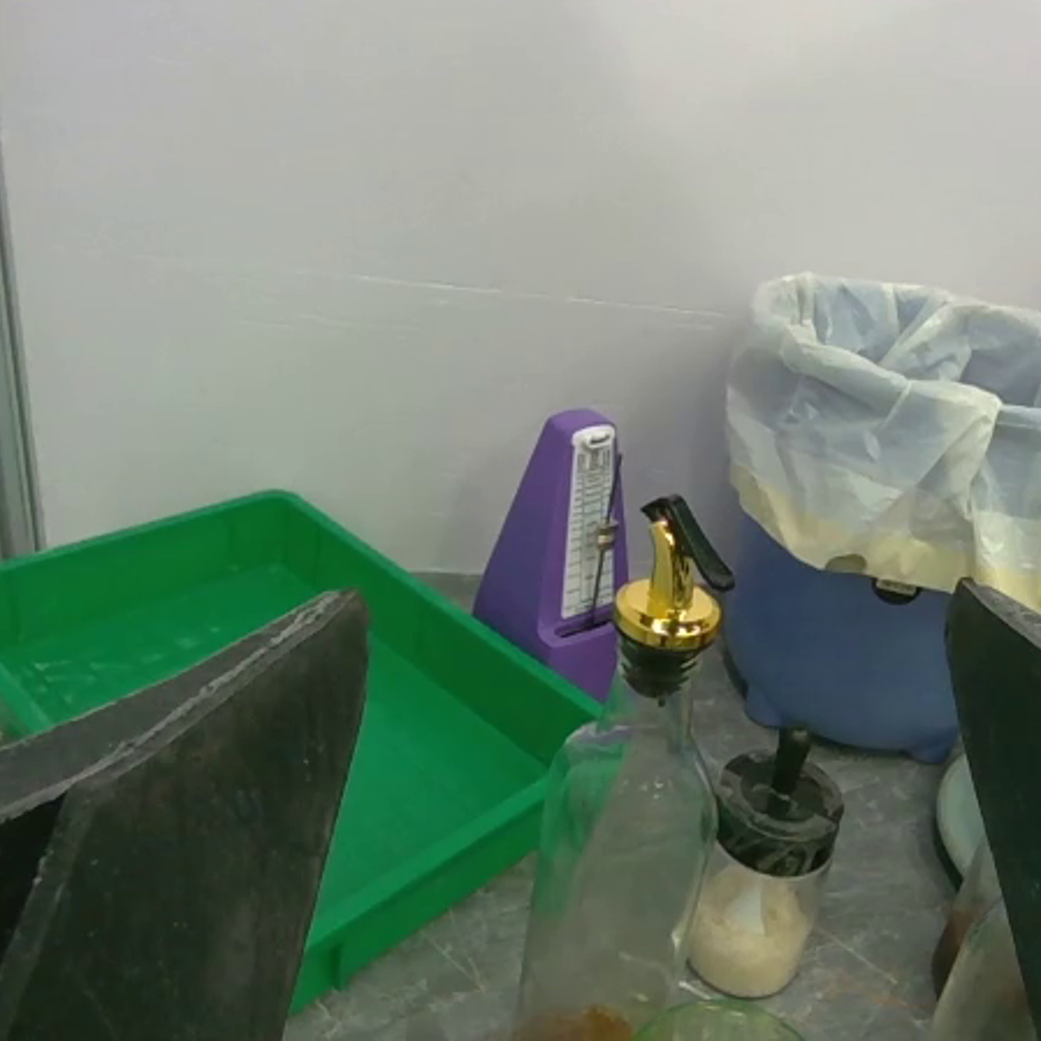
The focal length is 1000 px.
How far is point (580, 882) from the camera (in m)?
0.353
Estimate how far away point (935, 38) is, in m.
0.712
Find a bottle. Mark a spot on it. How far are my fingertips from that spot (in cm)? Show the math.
Where the fingertips would meet: at (656, 617), depth ≈ 14.9 cm
Bottle: at (631, 810), depth ≈ 34.3 cm
Forward = object depth - fingertip depth = 34.3 - 14.9 = 19.4 cm
Right of the fingertips ≈ -1.2 cm
Down from the fingertips ≈ 9.2 cm
Straight-line distance = sqrt(forward^2 + right^2 + down^2) = sqrt(19.4^2 + (-1.2)^2 + 9.2^2) = 21.5 cm
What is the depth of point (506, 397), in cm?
76.8
